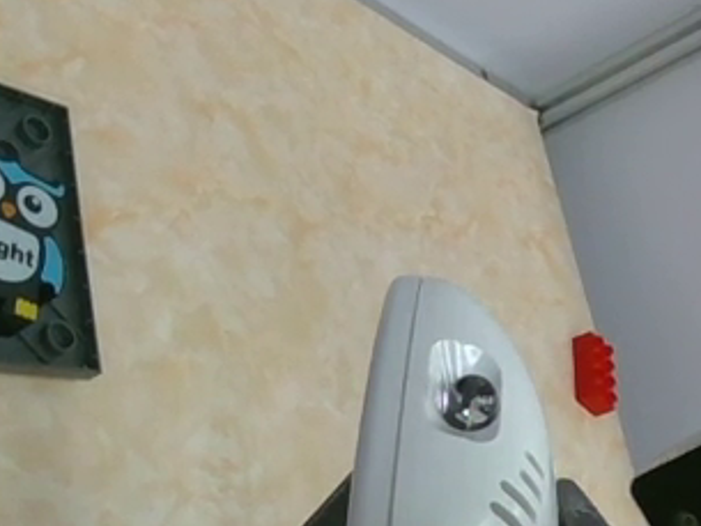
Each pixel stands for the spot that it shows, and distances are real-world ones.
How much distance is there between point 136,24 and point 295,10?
0.157 m

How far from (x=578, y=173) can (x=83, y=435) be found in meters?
0.682

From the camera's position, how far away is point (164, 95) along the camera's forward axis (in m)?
0.553

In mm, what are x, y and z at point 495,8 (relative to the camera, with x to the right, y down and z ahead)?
(127, -217, 873)

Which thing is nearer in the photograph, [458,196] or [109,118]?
[109,118]

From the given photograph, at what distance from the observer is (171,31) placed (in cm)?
57.8

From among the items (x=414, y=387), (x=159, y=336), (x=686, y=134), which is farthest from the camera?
(x=686, y=134)

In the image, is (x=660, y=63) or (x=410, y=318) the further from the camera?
(x=660, y=63)

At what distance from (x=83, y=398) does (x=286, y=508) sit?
0.120 meters

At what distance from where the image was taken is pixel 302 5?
0.699 metres

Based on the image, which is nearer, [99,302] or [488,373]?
[488,373]

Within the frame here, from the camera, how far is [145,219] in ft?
1.652

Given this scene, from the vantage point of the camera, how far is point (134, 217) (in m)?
0.497

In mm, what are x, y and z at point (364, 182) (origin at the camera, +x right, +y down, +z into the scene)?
(11, -52, 672)

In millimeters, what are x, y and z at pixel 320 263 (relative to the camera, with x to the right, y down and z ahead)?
(-16, 1, 599)

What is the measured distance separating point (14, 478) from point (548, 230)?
58.7 centimetres

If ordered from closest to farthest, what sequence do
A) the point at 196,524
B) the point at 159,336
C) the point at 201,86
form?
the point at 196,524 < the point at 159,336 < the point at 201,86

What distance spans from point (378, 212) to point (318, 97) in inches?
3.28

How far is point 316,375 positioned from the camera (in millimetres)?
551

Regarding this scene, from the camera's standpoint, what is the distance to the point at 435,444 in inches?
3.68

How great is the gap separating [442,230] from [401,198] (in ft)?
0.159

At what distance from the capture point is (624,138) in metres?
0.966

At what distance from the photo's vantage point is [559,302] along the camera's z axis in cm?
83.7
